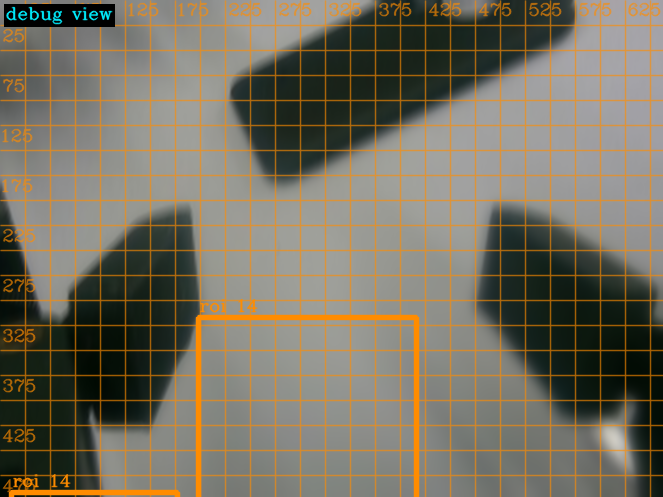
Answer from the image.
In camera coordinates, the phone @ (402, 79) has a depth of 21 centimetres.
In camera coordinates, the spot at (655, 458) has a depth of 7 centimetres.
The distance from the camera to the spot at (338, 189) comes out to 21 centimetres.
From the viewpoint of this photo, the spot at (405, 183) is 20 centimetres away.
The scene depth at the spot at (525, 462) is 14 centimetres.
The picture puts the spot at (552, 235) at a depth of 9 centimetres.
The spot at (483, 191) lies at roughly 19 centimetres from the camera.
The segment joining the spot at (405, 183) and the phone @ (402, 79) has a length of 5 centimetres.
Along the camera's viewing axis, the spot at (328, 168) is 21 centimetres out.
